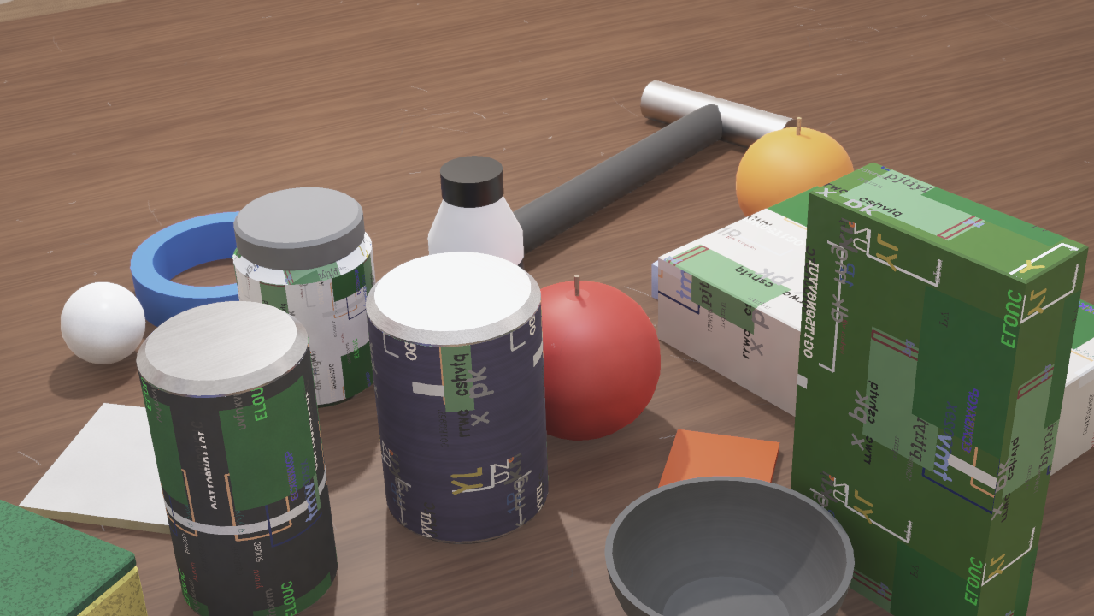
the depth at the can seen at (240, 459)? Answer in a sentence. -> The camera depth at the can seen at (240, 459) is 58.6 centimetres.
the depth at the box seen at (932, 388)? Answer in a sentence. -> The camera depth at the box seen at (932, 388) is 56.5 centimetres.
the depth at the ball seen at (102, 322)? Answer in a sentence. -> The camera depth at the ball seen at (102, 322) is 78.6 centimetres.
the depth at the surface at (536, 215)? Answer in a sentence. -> The camera depth at the surface at (536, 215) is 89.1 centimetres.
